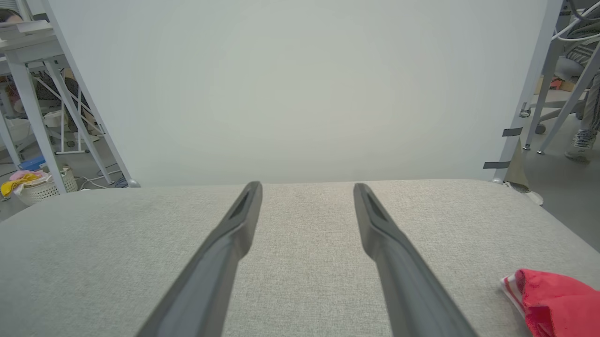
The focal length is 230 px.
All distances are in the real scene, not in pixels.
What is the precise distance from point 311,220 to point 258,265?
0.10 meters

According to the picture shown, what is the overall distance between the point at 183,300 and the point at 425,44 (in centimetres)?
61.8

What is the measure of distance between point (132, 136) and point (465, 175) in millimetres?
1023

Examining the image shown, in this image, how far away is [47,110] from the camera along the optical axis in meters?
1.97

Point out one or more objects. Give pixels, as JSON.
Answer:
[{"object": "garment", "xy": [553, 299]}, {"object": "laundry basket", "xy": [32, 185]}]

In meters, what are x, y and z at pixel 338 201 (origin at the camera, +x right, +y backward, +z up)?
(0.068, -0.396, -0.059)

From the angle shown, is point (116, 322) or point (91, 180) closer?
point (116, 322)

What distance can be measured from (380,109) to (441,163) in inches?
9.22

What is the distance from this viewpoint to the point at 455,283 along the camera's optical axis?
242 millimetres

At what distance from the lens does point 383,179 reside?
26.51 inches

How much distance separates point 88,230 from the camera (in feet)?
1.25

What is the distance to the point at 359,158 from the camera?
0.65 m

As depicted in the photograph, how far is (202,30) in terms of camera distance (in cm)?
54.3

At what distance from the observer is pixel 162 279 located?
27.6 centimetres

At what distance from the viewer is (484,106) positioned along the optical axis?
1.773 feet

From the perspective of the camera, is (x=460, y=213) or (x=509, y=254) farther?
(x=460, y=213)

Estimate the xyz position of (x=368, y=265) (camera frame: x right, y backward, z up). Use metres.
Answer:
(0.082, -0.271, -0.116)
